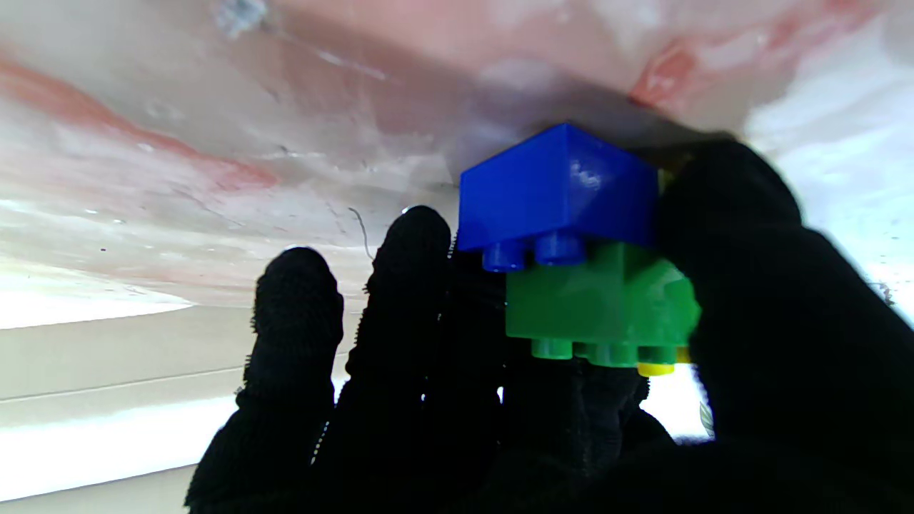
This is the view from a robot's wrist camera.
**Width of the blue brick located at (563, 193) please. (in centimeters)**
About 2.5 centimeters.

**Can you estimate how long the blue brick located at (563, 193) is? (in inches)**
About 1.6 inches.

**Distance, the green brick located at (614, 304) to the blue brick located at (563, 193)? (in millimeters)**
About 23 millimeters.

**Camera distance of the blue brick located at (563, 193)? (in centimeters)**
About 6.7 centimeters.

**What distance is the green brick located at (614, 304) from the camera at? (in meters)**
About 0.073 meters.

